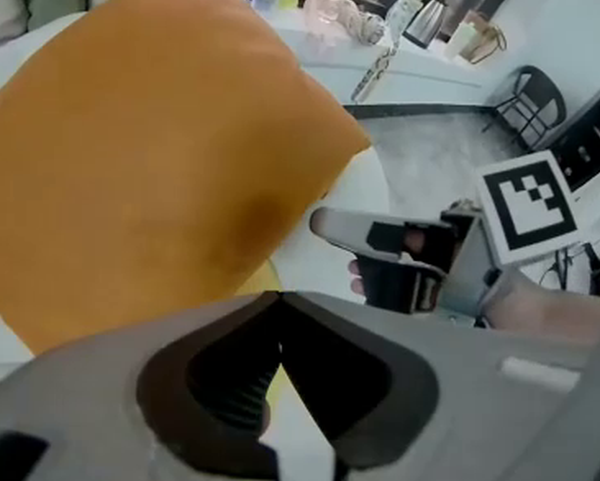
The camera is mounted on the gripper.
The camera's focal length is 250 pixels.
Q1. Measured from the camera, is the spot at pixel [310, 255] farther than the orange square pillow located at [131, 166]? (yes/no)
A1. Yes.

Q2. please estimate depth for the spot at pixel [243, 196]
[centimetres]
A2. Depth: 25.8 cm.

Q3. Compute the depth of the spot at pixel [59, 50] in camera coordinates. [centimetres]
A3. 14.0 cm.

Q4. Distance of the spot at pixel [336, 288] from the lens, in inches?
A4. I'd estimate 15.2 in.

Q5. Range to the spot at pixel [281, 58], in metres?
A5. The depth is 0.244 m.

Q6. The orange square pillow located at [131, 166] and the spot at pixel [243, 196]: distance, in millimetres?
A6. Best guess: 121 mm.

